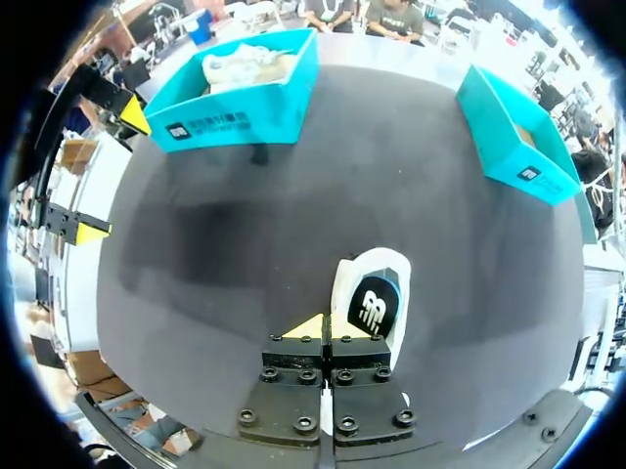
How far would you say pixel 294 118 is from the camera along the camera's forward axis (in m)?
0.312

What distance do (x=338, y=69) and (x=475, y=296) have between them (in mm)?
636

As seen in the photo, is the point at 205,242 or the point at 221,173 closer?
the point at 205,242

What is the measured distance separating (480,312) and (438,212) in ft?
0.672

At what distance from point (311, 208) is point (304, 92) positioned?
25.0 centimetres

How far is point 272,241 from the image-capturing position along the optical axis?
0.320 meters

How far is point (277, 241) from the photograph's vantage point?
1.050 ft

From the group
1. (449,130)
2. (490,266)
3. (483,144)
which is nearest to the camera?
(490,266)

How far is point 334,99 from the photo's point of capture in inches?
15.43

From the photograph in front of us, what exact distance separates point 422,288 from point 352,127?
0.330 meters

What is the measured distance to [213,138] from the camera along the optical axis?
343 mm

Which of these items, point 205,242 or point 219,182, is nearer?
point 205,242

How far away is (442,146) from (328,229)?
0.311 meters

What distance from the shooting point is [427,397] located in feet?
0.832

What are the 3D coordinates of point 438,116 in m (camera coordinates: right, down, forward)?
(0.271, -0.302, 0.381)

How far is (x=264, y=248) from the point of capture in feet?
1.043

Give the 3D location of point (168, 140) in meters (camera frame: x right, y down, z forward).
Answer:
(-0.365, -0.231, 0.327)

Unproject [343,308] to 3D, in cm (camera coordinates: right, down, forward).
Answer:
(2.0, 8.1, 23.5)

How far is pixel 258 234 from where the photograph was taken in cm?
32.3

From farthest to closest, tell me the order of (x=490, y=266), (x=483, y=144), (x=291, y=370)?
(x=483, y=144)
(x=490, y=266)
(x=291, y=370)

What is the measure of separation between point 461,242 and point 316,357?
35.1cm

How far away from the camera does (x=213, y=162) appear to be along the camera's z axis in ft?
1.180

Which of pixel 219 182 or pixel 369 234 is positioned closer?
pixel 369 234
